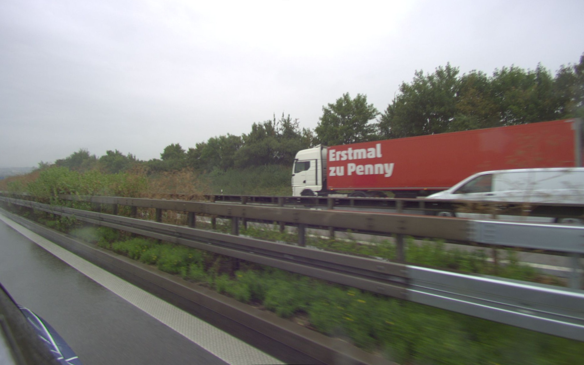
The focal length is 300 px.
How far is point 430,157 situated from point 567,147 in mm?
4782

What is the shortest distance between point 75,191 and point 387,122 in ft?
105

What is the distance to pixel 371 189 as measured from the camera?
16470 millimetres

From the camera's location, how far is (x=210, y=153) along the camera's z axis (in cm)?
5133

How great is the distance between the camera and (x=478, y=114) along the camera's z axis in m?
26.6

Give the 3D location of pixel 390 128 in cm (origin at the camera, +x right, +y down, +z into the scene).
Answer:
(1161, -580, 3410)

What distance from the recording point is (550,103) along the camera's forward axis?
75.6ft

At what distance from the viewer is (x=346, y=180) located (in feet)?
57.3

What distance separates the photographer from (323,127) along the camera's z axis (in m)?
39.6

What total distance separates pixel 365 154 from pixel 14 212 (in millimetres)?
20494

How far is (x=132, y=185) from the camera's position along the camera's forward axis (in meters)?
11.6

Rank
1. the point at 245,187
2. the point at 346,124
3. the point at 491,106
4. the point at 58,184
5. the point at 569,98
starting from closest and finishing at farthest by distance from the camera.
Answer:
1. the point at 58,184
2. the point at 569,98
3. the point at 491,106
4. the point at 346,124
5. the point at 245,187

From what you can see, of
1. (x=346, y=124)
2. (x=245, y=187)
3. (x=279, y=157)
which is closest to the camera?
(x=346, y=124)

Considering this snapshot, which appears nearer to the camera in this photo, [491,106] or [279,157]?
[491,106]

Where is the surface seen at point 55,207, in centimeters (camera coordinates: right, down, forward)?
(-858, 94, 1125)

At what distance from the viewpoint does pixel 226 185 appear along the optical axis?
143 feet

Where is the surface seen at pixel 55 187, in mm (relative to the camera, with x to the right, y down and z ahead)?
(-9113, 228, 11945)

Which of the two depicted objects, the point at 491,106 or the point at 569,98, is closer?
the point at 569,98

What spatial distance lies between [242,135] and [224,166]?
6.69 metres

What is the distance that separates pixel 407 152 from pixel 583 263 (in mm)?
13627

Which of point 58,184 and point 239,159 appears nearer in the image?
point 58,184

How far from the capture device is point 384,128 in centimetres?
3618

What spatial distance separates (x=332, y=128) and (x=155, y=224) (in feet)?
85.6
